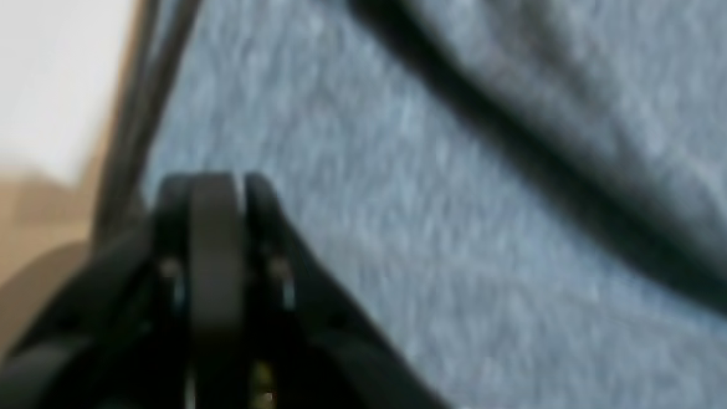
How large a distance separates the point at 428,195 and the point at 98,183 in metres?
0.076

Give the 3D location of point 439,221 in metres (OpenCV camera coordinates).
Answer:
(0.017, 0.004, 0.168)

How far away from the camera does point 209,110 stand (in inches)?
5.68

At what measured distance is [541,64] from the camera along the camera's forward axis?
0.178 m

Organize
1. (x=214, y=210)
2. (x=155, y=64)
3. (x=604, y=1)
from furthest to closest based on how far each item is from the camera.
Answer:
1. (x=604, y=1)
2. (x=155, y=64)
3. (x=214, y=210)

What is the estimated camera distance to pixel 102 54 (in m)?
0.142

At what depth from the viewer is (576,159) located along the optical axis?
0.183 meters

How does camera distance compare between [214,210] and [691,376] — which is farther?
[691,376]

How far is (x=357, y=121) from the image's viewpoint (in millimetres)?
159

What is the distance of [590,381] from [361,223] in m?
0.072

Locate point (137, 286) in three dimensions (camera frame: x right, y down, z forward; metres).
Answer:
(-0.031, 0.011, 0.089)

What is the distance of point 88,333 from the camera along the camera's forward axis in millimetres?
78

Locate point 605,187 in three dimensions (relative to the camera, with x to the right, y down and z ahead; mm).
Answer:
(58, -4, 188)

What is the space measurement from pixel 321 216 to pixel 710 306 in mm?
114

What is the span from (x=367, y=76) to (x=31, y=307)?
91mm

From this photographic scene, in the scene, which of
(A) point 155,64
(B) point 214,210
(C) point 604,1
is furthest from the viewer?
(C) point 604,1

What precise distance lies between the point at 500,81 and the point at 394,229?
0.044 m

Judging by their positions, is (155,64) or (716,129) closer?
(155,64)

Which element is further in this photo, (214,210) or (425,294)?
(425,294)

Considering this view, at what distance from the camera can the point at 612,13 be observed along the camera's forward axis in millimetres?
209

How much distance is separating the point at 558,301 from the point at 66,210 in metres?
0.121

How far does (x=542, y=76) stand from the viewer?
0.583 ft

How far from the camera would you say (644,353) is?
0.190 meters
